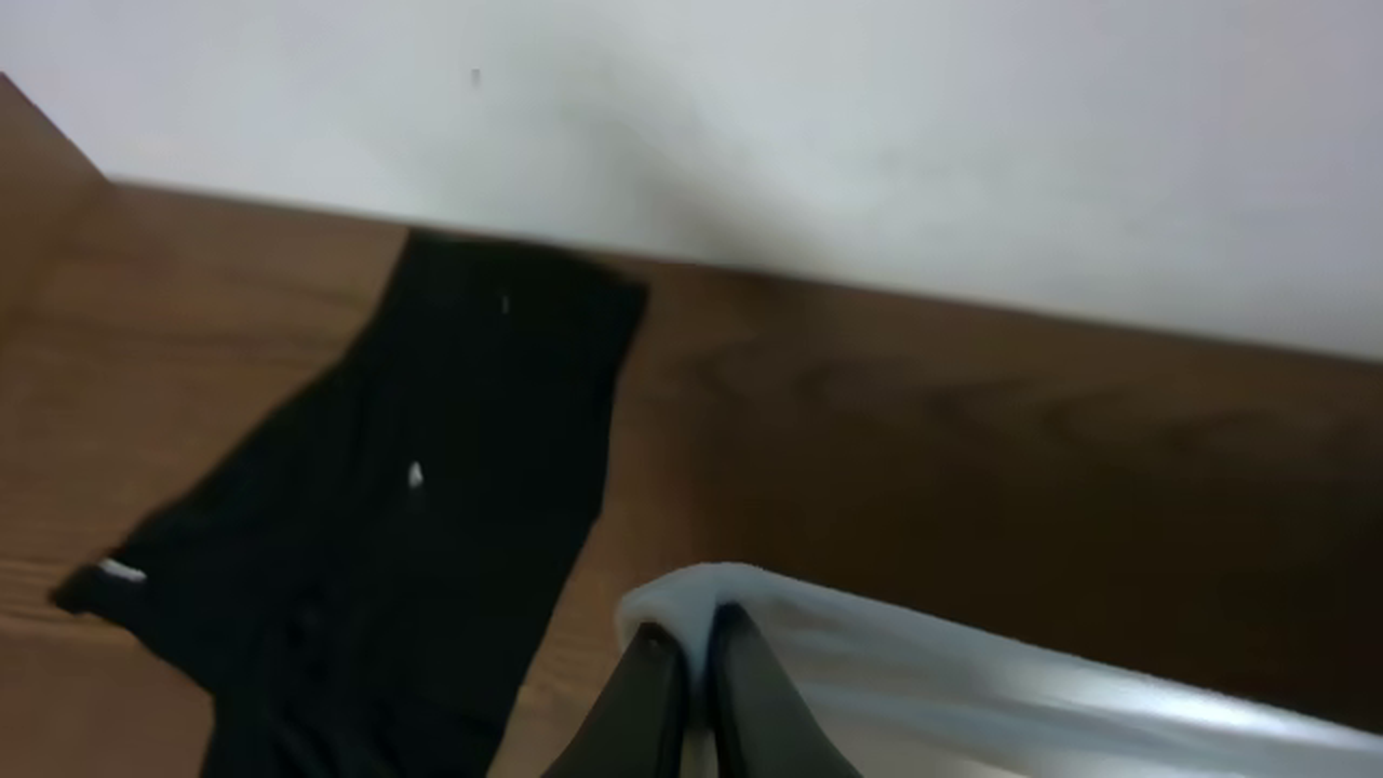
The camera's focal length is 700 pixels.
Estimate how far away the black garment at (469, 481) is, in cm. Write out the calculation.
Actual span: about 40.0 cm
Opposite edges: (212, 739), (641, 310)
Span in the image = sqrt((641 - 212)^2 + (739 - 310)^2) = 607 px
Depth = focal length * actual span / span in the image = 700 * 40.0 / 607 = 46.1 cm
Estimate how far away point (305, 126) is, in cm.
50.9
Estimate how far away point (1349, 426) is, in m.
0.577
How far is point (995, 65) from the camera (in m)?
0.399
